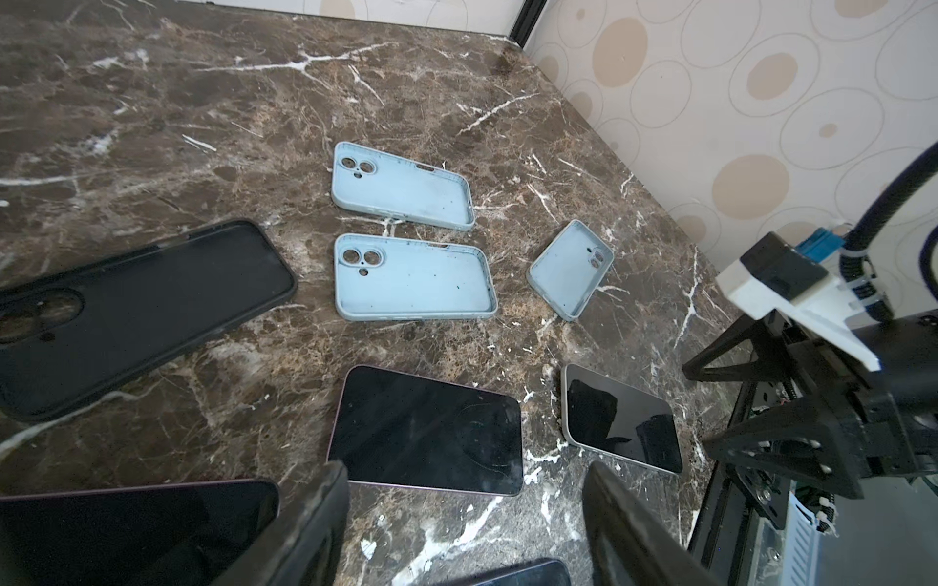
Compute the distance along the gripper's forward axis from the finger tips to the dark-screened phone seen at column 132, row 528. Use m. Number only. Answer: 0.037
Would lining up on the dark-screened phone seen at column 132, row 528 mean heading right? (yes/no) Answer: no
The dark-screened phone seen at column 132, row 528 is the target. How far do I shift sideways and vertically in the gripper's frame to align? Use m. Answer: 0.164 to the left and 0.083 down
